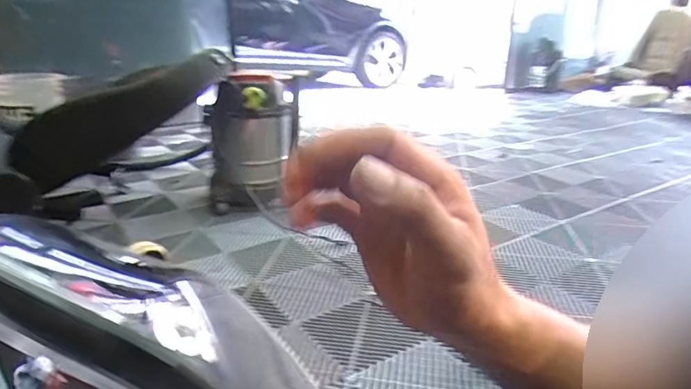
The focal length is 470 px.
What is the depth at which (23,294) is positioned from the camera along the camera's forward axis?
0.636 ft

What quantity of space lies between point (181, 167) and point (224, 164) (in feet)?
1.799

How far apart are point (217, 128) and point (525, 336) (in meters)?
1.312

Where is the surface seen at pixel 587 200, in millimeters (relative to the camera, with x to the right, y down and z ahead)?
(819, 20, 1599)

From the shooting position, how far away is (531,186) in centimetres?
173.0

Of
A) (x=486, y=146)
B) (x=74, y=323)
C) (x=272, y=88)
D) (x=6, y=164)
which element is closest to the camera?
(x=74, y=323)

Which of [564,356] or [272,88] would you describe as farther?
[272,88]

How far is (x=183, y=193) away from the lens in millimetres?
1680

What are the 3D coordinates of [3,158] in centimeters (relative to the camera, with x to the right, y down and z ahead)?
(-86.4, -9.0, 119.2)

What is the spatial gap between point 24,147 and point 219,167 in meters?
0.520

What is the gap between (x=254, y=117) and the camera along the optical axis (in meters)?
1.405

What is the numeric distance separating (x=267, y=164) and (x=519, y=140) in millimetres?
1392

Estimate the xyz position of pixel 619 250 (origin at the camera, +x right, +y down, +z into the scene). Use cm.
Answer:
(73.0, 14.9, 125.8)

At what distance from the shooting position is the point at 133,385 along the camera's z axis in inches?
8.09

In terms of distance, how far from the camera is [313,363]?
850 millimetres

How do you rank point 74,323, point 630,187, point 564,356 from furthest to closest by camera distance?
point 630,187, point 564,356, point 74,323

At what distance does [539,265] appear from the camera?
47.57 inches

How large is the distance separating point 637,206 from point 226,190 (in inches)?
53.57

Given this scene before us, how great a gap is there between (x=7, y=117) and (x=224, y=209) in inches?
43.04

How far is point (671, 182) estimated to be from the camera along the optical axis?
70.63 inches

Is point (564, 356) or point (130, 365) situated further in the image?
point (564, 356)

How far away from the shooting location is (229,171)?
1511mm

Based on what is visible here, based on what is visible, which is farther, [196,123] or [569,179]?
[196,123]
